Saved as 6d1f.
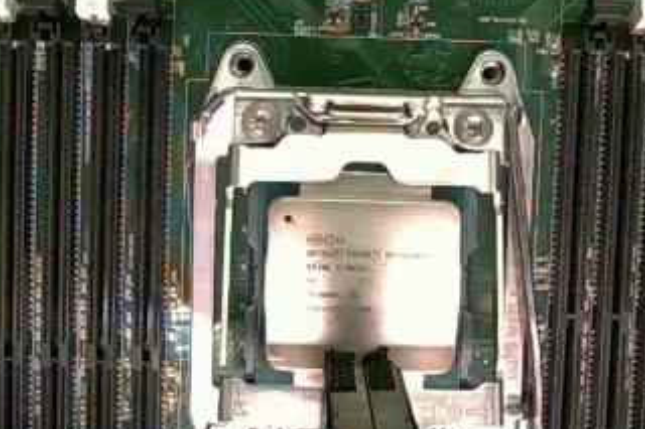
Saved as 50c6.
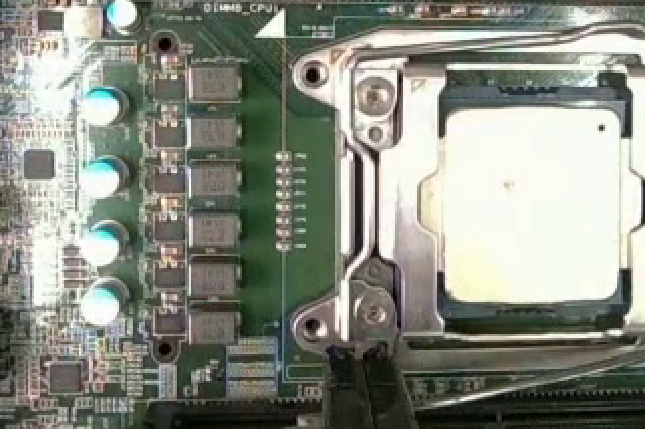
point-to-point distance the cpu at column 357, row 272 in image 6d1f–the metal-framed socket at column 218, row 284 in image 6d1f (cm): 3.2
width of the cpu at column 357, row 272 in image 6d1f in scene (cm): 4.4
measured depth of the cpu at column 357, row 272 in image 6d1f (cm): 17.6
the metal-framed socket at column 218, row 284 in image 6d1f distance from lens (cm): 18.2
